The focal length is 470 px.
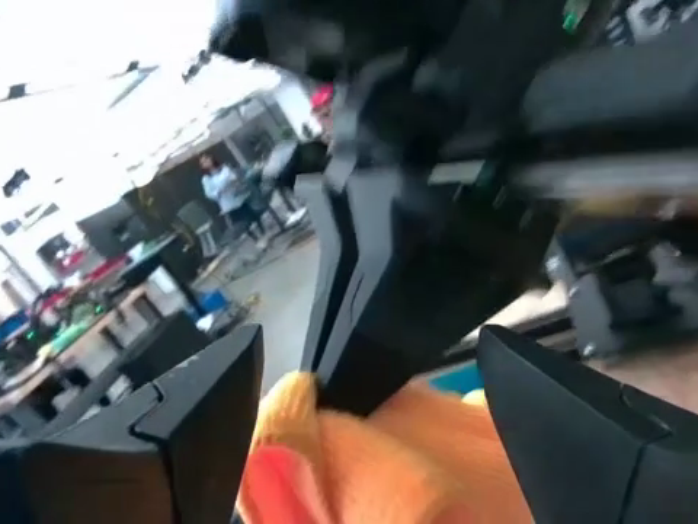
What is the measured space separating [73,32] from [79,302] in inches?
78.50

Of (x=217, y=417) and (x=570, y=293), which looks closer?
(x=217, y=417)

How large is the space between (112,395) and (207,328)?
3.292 ft

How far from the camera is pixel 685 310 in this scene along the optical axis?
42.6cm

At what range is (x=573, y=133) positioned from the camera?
0.348ft

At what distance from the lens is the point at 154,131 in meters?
4.698

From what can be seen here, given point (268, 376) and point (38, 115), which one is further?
point (38, 115)

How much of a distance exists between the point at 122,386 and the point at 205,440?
3.633 meters

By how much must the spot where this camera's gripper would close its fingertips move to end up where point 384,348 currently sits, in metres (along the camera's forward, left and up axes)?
(0.017, -0.002, -0.003)

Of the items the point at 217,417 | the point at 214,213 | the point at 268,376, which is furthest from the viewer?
the point at 214,213

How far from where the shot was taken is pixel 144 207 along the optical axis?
166.83 inches

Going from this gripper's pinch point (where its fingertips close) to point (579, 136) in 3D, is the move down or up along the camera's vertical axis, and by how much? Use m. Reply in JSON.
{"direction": "up", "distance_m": 0.048}

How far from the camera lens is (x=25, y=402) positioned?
2757mm

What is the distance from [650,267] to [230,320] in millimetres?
3905

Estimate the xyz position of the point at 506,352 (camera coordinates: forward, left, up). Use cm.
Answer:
(9.3, -3.1, -1.8)

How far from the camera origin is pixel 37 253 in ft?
12.403

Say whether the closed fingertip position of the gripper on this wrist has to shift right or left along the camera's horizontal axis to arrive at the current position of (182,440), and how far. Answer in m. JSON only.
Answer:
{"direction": "left", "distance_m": 0.029}

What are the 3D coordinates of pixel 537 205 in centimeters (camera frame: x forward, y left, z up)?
(11.2, -4.4, 1.3)

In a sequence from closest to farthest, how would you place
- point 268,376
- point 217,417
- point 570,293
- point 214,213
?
1. point 217,417
2. point 570,293
3. point 268,376
4. point 214,213

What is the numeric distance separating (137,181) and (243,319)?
1.797m

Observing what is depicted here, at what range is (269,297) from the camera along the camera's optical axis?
416.4cm

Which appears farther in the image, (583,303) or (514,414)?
(583,303)

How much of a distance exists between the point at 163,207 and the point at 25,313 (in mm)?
1605

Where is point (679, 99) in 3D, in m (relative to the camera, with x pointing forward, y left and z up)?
(0.090, -0.062, 0.031)

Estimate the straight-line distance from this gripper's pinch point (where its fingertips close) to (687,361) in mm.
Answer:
412

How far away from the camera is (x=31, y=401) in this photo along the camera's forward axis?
2.790 meters

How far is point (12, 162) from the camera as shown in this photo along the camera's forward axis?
3.888m
